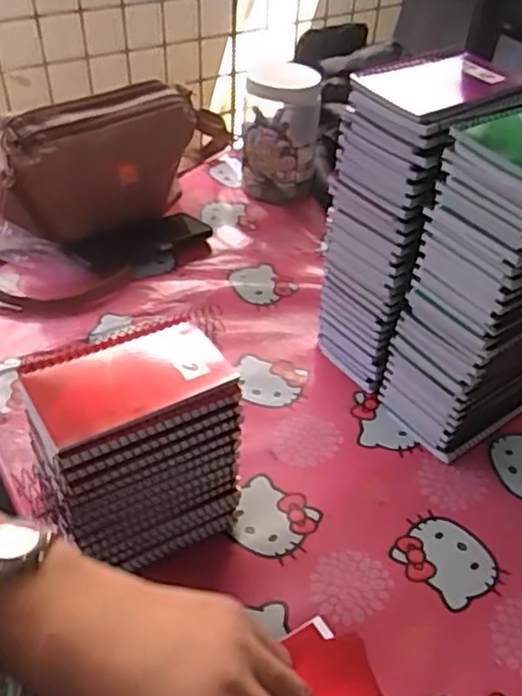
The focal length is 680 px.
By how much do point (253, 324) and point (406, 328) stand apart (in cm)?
20.8

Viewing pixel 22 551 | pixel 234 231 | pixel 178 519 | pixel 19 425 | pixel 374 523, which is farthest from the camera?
pixel 234 231

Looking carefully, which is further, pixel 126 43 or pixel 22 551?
pixel 126 43

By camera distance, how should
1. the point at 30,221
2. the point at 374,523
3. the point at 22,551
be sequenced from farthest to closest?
the point at 30,221, the point at 374,523, the point at 22,551

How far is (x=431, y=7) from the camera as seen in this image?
3.942 ft

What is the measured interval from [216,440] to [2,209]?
18.85 inches

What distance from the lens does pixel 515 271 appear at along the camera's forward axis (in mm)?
479

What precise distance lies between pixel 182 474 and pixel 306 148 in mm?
569

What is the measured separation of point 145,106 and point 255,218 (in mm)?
194

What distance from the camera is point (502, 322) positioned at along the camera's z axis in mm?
511

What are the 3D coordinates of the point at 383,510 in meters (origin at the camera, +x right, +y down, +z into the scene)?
(0.106, 0.142, 0.574)

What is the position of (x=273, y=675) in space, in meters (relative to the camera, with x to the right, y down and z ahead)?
(0.005, 0.137, 0.274)

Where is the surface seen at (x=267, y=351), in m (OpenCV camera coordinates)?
(0.007, 0.004, 0.725)

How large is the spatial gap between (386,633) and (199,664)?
28.3 cm

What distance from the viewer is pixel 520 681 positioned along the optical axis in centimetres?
46.4

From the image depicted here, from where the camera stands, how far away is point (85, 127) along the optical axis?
0.775m

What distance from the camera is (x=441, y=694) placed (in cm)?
45.9

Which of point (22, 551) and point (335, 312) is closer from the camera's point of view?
point (22, 551)

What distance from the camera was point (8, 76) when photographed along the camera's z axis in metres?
0.863

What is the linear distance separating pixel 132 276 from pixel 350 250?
0.305 meters

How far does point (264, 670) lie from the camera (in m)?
0.272

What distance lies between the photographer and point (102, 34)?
90.1 cm

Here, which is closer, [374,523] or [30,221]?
[374,523]
